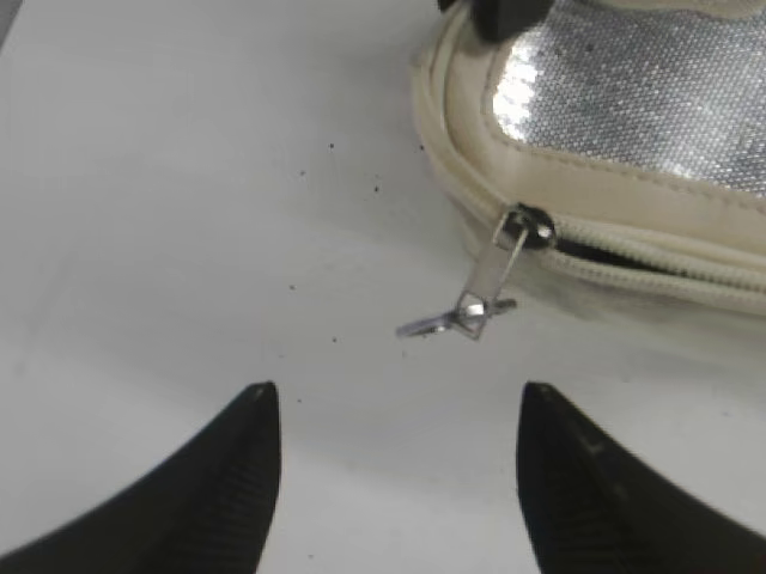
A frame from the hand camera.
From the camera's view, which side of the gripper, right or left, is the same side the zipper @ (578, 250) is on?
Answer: right
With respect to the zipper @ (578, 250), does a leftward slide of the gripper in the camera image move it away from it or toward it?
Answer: away from it
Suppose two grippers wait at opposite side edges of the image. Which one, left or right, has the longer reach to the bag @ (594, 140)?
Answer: left
